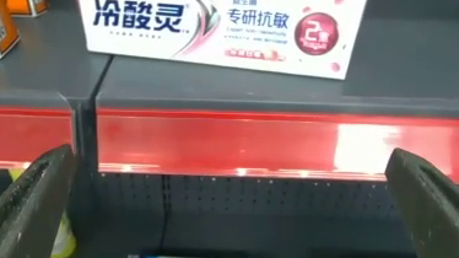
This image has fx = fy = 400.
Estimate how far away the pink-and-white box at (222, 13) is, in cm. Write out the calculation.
Actual size ≈ 18.5 cm
Edge pixels: (79, 4), (359, 22)
Size in pixels = sqrt((359 - 79)^2 + (22 - 4)^2) = 281 px
Depth = focal length * actual size / size in pixels = 400 * 18.5 / 281 = 26.3 cm
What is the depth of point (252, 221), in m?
0.736
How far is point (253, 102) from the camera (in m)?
0.247
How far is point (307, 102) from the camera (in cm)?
24.7
